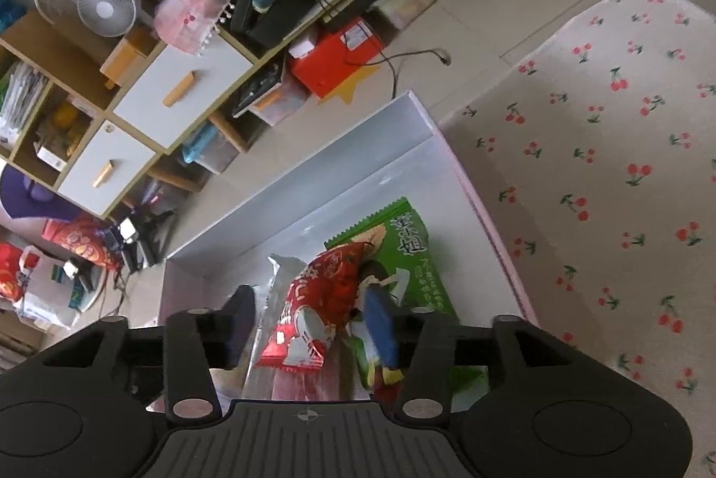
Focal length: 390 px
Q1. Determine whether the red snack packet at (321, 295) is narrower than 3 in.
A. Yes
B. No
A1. A. Yes

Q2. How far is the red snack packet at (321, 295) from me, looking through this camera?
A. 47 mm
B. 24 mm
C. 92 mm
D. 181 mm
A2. D. 181 mm

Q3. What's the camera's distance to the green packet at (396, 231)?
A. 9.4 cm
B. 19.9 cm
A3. B. 19.9 cm

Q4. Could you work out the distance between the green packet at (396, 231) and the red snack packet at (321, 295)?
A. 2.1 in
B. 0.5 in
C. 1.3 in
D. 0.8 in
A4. A. 2.1 in

